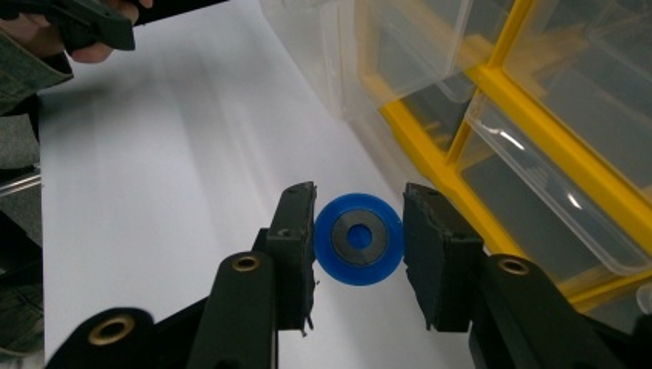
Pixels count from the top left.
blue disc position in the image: <359, 239>
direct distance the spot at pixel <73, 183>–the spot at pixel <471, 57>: 0.34 m
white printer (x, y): no white printer in this image
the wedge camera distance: wedge not visible
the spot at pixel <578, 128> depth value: 0.16 m
